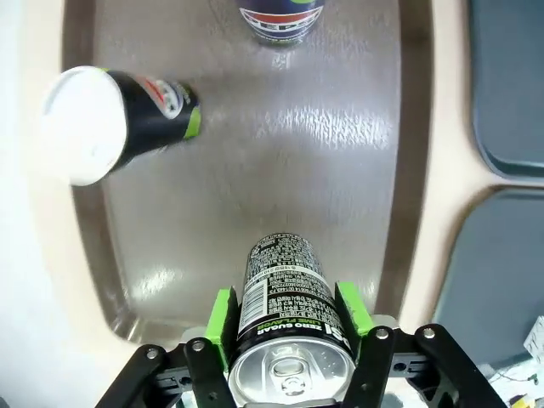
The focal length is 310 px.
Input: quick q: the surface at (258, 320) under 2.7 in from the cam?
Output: no
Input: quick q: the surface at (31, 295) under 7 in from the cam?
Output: no
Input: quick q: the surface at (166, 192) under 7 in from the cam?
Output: no
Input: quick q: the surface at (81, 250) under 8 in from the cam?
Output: no
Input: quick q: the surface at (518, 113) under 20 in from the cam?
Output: yes
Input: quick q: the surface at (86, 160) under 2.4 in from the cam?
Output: no
